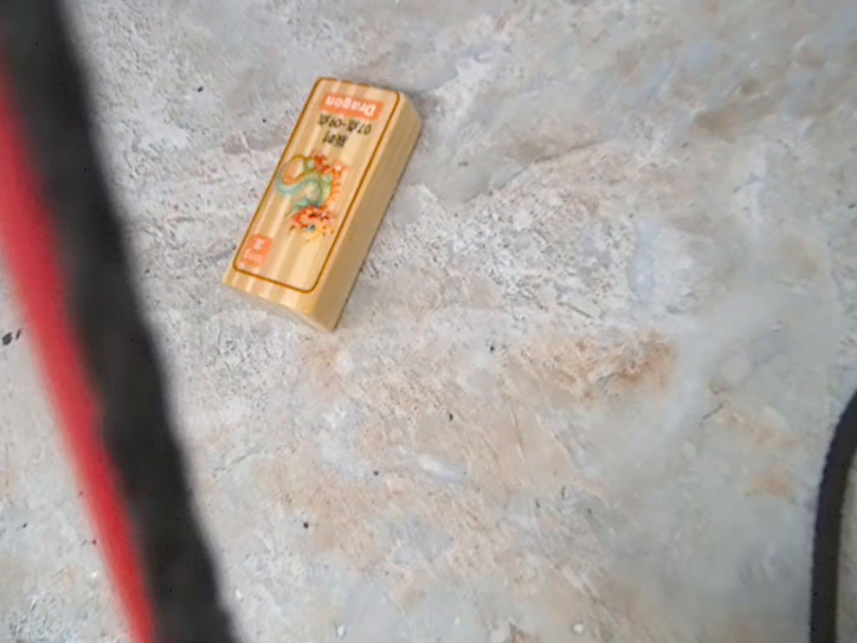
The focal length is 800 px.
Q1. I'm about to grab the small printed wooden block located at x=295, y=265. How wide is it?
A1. 30 mm

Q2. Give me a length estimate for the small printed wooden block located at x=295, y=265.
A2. 60 mm

